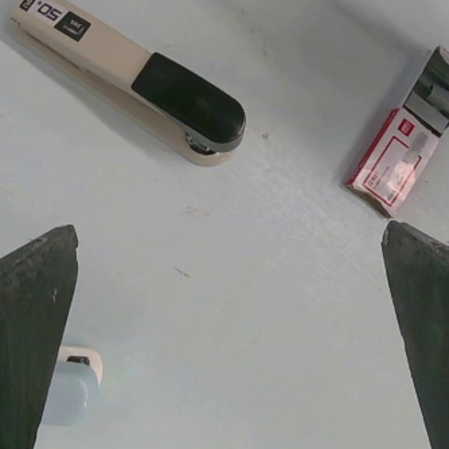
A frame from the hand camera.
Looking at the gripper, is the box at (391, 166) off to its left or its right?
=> right
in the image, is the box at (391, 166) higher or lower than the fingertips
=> higher
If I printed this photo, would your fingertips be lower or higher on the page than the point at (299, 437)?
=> higher
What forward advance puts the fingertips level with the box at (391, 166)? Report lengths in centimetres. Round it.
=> 15
